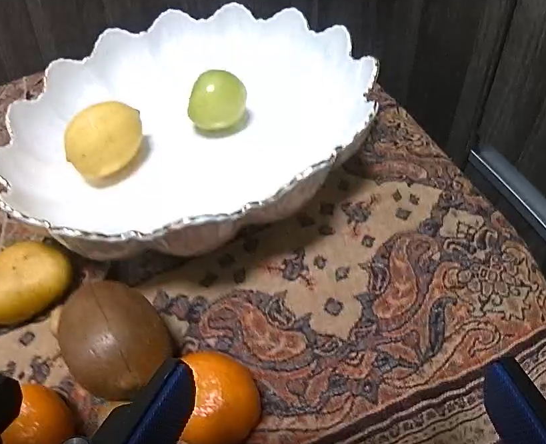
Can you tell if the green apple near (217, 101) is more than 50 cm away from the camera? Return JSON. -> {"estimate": false}
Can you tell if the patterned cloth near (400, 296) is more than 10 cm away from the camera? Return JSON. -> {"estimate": true}
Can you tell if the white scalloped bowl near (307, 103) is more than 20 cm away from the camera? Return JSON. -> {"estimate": true}
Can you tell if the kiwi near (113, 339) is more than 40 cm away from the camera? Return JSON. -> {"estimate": false}
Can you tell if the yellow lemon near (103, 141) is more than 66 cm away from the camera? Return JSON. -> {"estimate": false}
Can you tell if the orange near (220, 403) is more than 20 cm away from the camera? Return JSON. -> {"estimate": false}
